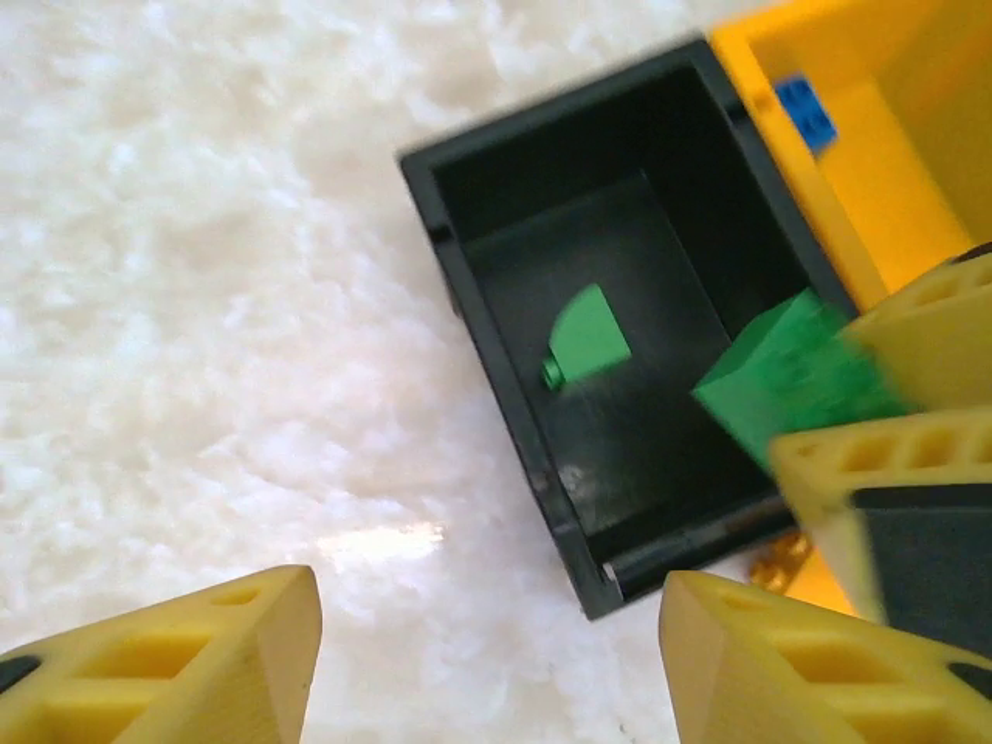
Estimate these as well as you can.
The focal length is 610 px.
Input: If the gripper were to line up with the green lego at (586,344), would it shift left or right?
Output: Going by the photo, right.
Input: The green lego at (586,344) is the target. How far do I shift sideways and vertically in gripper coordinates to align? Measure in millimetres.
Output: Move the gripper 38 mm right and 24 mm down.
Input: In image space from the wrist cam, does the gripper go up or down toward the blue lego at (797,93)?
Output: Up.
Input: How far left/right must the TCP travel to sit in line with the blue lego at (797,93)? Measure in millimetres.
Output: Estimate: 126 mm right.
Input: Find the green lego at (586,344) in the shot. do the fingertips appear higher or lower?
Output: The fingertips are lower in the shot.
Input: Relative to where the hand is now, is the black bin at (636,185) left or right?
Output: The answer is right.
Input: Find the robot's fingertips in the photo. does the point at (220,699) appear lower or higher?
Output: The point at (220,699) is lower in the photo.
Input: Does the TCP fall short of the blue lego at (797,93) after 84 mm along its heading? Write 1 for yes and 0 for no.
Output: 1
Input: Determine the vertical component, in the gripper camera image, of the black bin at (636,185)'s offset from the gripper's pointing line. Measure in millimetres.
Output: About 27 mm up.
